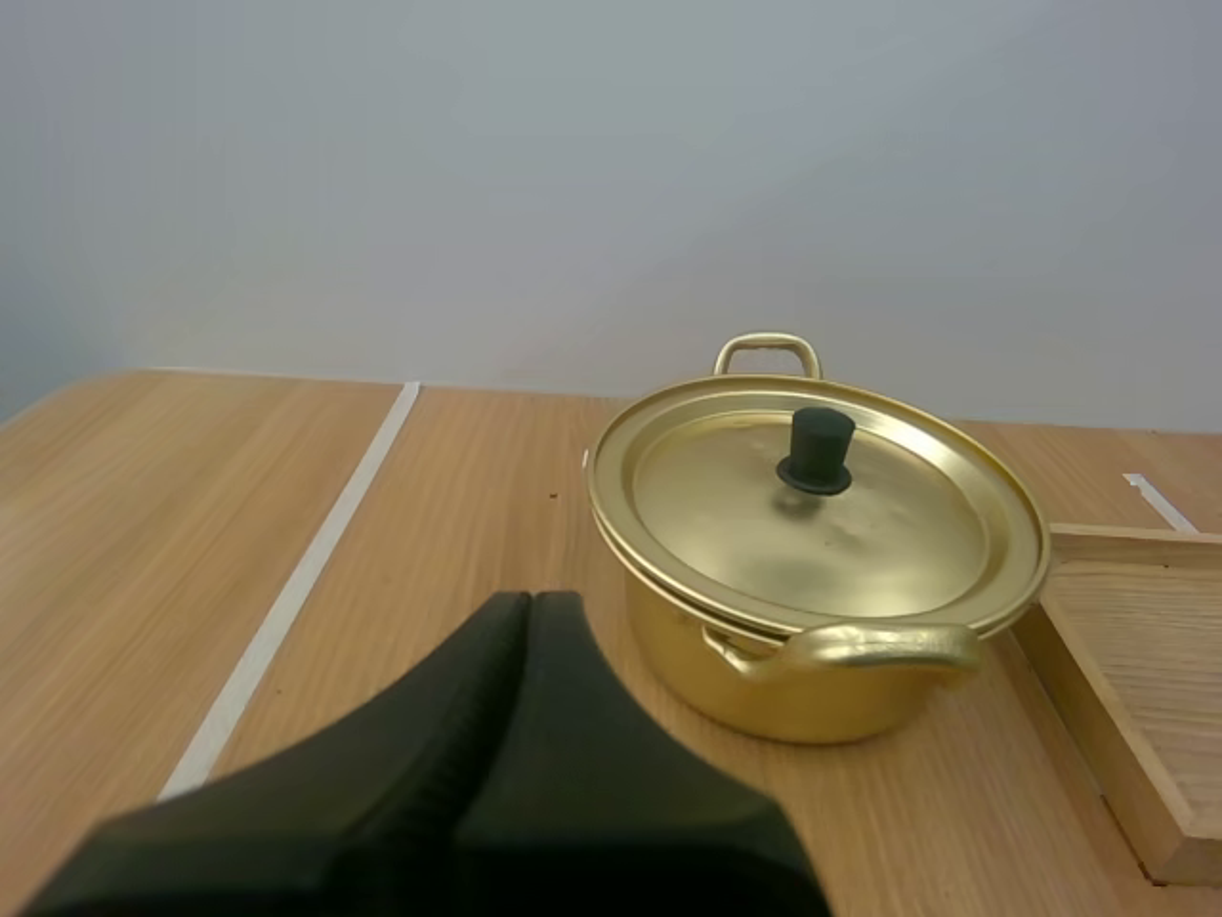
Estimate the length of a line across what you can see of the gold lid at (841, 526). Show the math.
Physical size ≈ 16.5 cm
Edges: (633, 407), (1009, 622)
Size in the image = √((1009 − 633)² + (622 − 407)²) = 433 px
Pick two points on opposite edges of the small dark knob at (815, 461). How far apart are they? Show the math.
Physical size ≈ 3.1 cm
Edges: (813, 491), (819, 408)
Size in the image = √((819 − 813)² + (491 − 408)²) = 83 px
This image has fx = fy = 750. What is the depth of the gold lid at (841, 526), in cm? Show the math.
Distance = focal length × physical size ÷ size in the image = 750 × 16.5 ÷ 433 = 28.6 cm
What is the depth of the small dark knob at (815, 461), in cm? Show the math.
Distance = focal length × physical size ÷ size in the image = 750 × 3.1 ÷ 83 = 28.0 cm
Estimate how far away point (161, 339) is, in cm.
48.5
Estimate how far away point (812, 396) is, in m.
0.34
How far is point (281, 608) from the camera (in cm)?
31.2
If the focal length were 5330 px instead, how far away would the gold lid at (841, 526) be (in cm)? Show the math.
Distance = focal length × physical size ÷ size in the image = 5330 × 16.5 ÷ 433 = 203.1 cm
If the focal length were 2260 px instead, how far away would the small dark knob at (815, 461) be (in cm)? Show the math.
Distance = focal length × physical size ÷ size in the image = 2260 × 3.1 ÷ 83 = 84.4 cm
